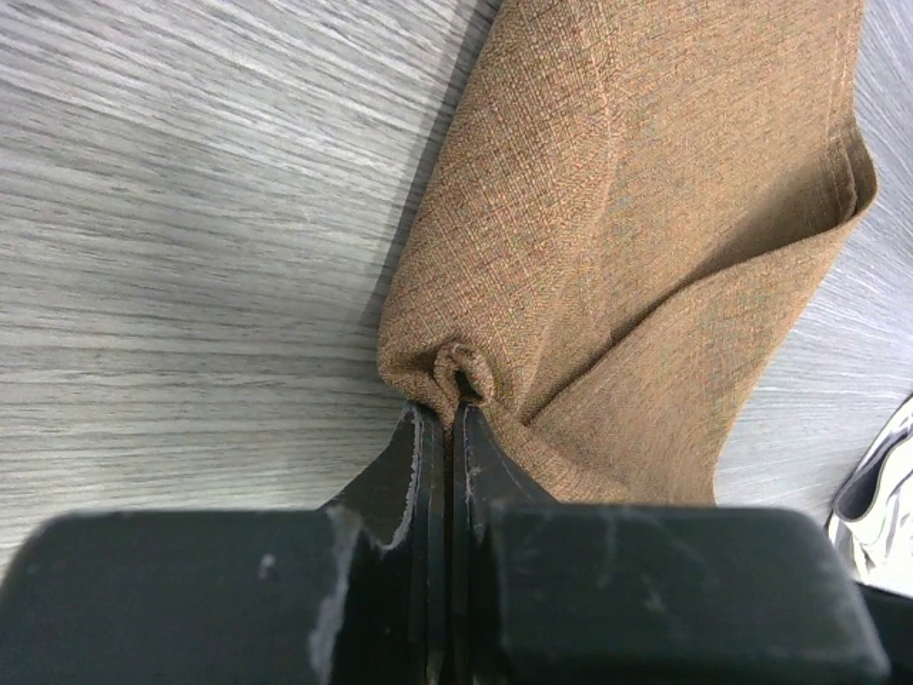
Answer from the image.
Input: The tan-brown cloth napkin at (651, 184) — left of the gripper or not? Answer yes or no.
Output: No
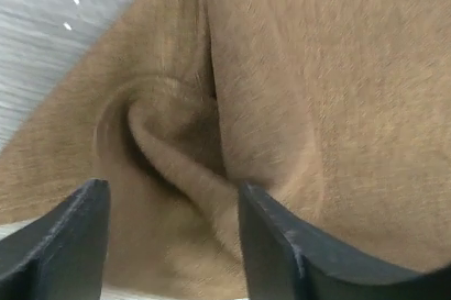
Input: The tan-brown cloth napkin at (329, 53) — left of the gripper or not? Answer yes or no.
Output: No
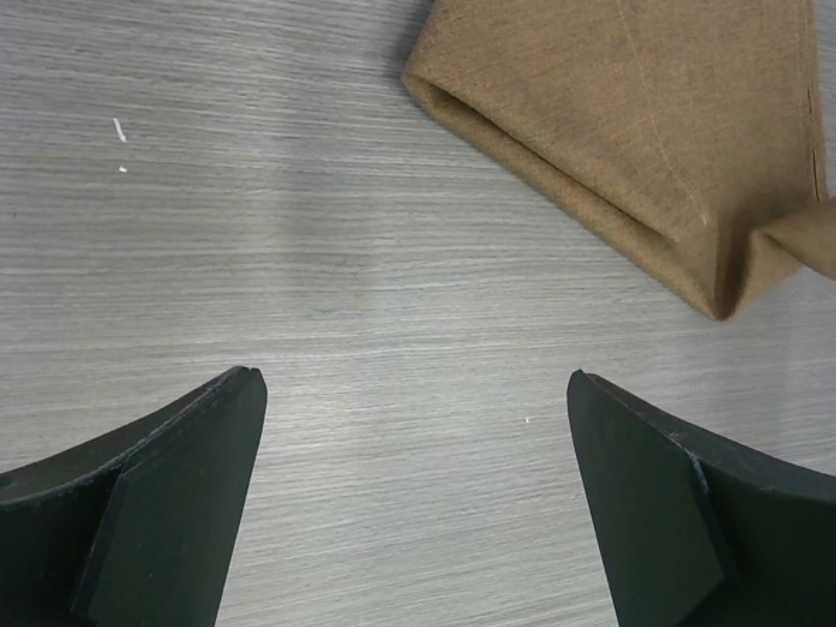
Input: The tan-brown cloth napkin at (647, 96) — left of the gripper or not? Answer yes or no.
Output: No
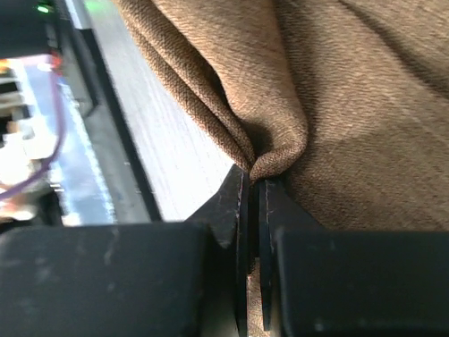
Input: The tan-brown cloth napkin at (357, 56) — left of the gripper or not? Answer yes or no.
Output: No
